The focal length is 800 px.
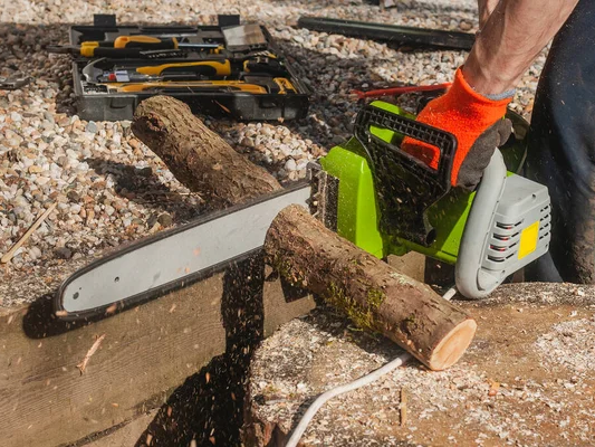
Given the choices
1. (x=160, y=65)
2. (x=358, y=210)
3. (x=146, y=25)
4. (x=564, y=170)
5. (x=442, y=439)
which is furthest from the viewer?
(x=146, y=25)

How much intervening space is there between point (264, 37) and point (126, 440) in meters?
3.12

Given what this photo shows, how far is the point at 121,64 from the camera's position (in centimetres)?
448

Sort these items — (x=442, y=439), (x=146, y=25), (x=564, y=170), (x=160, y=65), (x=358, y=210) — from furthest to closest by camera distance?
(x=146, y=25) > (x=160, y=65) > (x=564, y=170) > (x=358, y=210) > (x=442, y=439)

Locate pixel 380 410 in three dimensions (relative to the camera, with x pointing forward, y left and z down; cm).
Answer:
(204, -21, 47)

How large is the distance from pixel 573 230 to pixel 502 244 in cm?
66

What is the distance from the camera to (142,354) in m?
2.54

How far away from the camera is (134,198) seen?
3.47 m

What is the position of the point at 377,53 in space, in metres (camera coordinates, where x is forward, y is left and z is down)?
(5.20, -0.52, -1.10)

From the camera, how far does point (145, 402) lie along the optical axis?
263 centimetres

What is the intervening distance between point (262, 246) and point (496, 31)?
36.0 inches

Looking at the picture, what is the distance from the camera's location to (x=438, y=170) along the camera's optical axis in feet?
7.05

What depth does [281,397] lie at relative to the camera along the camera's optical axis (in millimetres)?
2111

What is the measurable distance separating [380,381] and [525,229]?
25.5 inches

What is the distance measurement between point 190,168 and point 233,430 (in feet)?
3.22

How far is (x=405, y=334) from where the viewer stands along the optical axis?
2.09 meters

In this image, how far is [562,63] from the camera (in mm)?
2700

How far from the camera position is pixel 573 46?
2671mm

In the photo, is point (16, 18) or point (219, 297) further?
point (16, 18)

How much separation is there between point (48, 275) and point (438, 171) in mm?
1251

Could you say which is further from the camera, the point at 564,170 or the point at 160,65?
the point at 160,65

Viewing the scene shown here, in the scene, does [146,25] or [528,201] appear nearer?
[528,201]

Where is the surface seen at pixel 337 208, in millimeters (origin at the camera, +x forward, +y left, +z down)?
(2393, -120, -45)
